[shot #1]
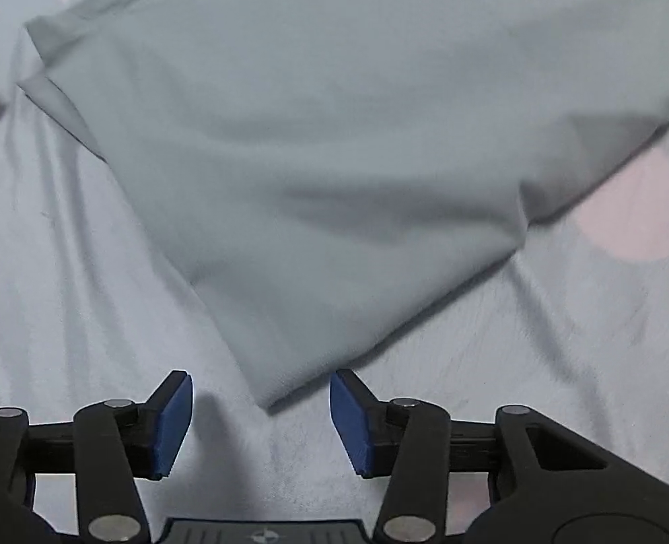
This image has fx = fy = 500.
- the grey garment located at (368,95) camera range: 21.5 cm.
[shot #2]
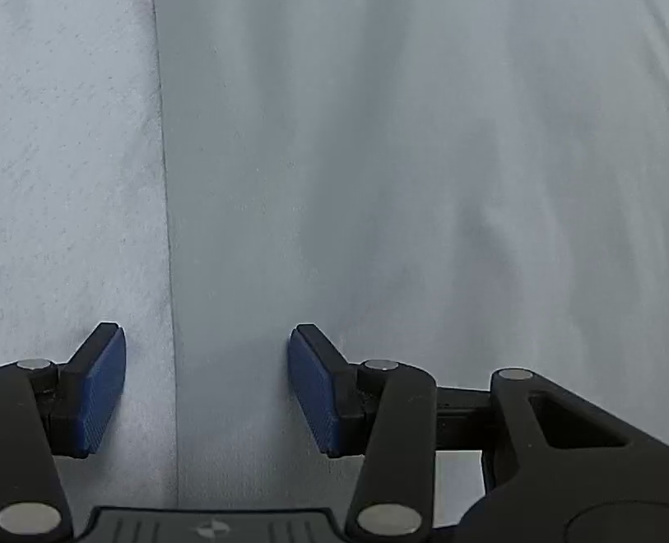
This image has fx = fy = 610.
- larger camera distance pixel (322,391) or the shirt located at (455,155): The shirt located at (455,155).
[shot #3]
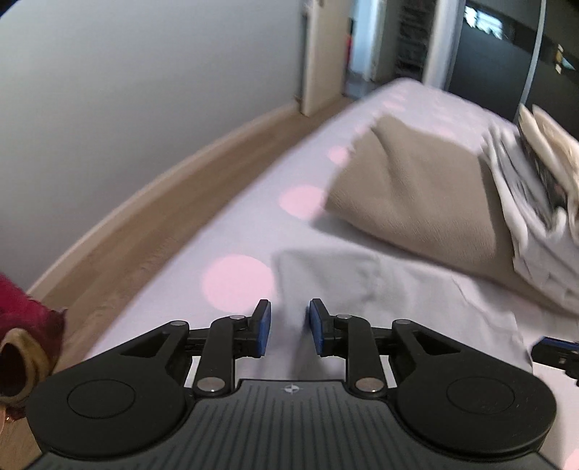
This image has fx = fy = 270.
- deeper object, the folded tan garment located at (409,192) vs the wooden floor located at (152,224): The wooden floor.
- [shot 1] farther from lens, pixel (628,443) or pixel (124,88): Pixel (124,88).
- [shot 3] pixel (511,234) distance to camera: 21.7 cm.
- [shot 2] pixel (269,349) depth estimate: 17.0 cm.
